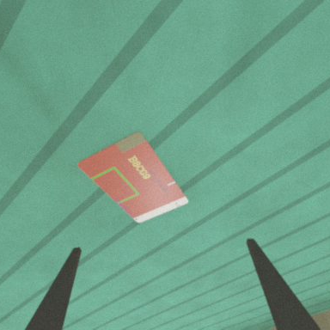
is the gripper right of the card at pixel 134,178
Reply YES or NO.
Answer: YES.
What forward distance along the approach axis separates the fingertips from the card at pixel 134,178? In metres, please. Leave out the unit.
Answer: 0.055
